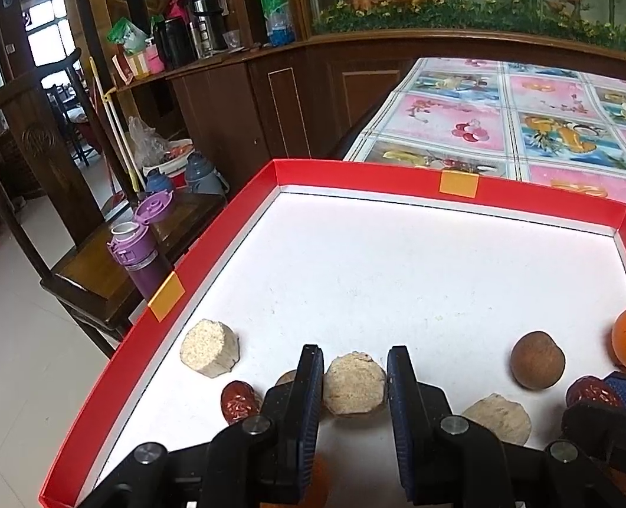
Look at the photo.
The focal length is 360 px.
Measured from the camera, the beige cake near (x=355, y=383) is 0.111 m away.
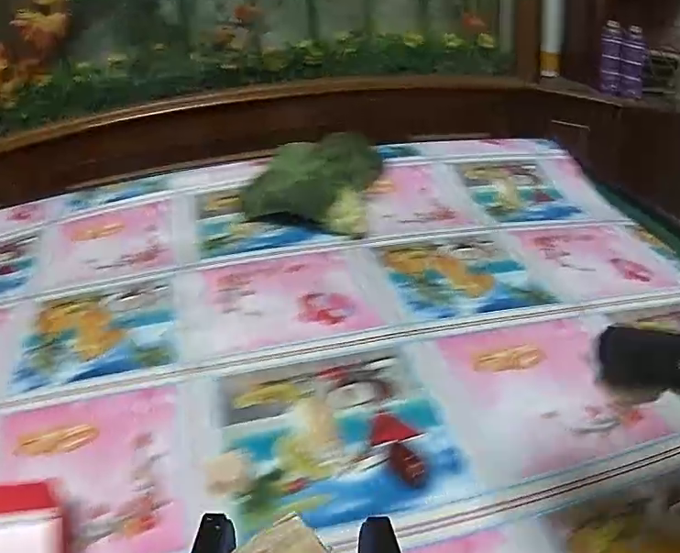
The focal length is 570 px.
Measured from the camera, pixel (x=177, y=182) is 0.616 m away.
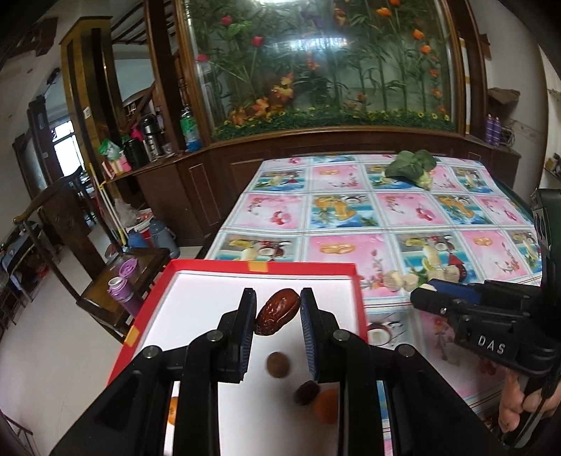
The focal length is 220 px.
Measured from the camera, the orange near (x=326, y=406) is 0.126 m away.
